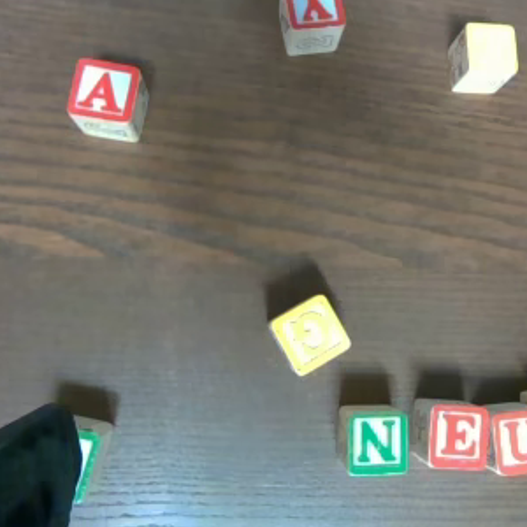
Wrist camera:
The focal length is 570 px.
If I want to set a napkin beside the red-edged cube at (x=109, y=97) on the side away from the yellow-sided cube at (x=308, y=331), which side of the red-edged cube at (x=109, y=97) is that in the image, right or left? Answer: left
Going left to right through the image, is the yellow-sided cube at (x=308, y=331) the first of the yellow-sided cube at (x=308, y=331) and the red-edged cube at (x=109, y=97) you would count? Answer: no
